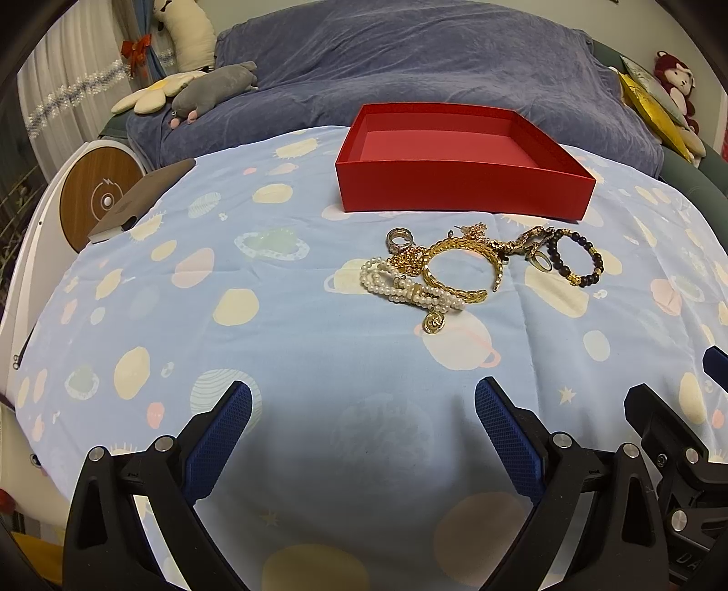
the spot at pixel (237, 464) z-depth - 0.12 metres
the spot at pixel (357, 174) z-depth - 0.21 metres
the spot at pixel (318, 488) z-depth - 0.11 metres
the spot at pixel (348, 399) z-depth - 0.14 metres
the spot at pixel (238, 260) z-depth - 0.22 metres
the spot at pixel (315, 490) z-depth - 0.11 metres
